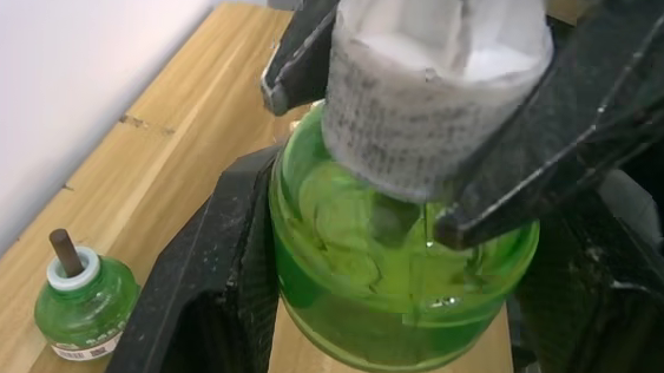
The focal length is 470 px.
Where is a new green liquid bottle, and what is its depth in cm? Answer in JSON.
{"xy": [398, 279], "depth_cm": 6.3}
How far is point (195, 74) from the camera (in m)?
0.406
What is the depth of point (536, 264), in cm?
7.2
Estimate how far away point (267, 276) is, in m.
0.069
